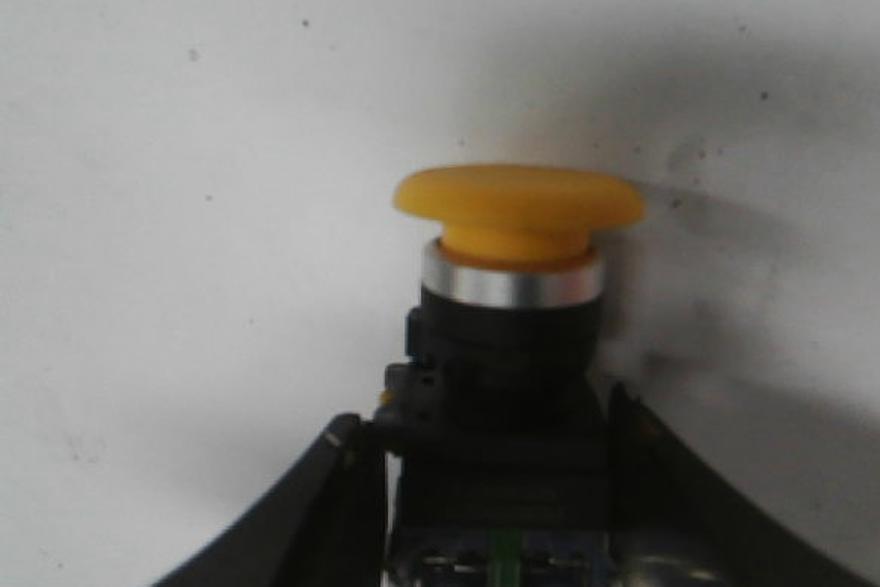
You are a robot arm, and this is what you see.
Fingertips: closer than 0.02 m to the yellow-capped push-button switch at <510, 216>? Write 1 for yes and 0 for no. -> 0
